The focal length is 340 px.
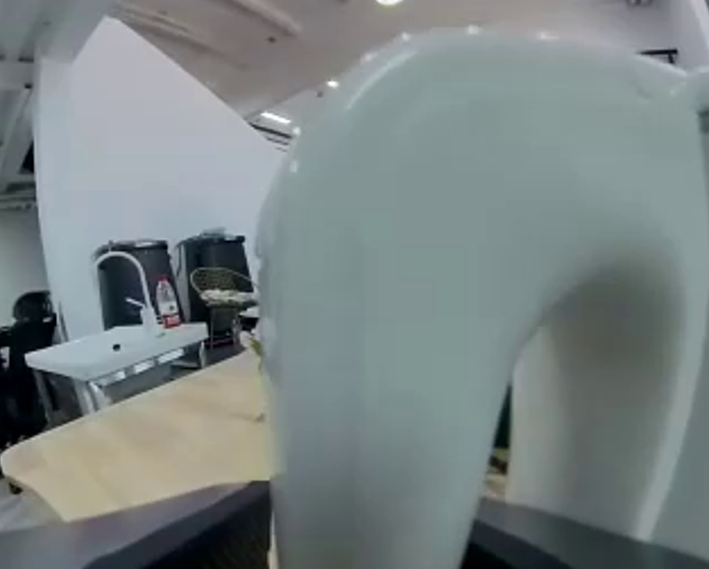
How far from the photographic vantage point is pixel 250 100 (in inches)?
289.46

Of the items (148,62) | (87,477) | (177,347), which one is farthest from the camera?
(148,62)

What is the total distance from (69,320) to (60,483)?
212.6 centimetres

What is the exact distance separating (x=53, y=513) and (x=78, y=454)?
15.8 cm

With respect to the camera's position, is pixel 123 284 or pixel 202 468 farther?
pixel 123 284

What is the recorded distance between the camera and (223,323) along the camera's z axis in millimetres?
2994

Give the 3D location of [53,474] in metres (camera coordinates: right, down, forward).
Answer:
(-0.463, 0.286, 0.365)

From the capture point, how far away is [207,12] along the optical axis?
542.4 cm

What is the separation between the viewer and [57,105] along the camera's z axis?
175.3 centimetres

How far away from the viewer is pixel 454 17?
541.0 centimetres

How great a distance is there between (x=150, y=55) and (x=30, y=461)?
14.003 feet

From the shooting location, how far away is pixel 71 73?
71.39 inches

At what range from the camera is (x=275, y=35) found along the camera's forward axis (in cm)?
655.8

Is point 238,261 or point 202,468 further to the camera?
point 238,261

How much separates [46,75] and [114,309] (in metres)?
1.752

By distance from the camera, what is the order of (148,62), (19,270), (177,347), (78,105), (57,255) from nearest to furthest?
1. (177,347)
2. (57,255)
3. (78,105)
4. (148,62)
5. (19,270)

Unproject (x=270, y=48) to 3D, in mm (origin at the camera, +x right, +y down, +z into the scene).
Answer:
(-1790, -5350, 6853)

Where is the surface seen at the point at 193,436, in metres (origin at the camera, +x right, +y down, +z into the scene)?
(-0.267, 0.250, 0.497)

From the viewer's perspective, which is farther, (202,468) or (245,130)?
(245,130)

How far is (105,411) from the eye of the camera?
59.0 cm

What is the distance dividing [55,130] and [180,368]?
79.02 inches

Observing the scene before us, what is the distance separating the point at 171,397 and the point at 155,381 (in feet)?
1.732

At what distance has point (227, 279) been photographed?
313.5cm
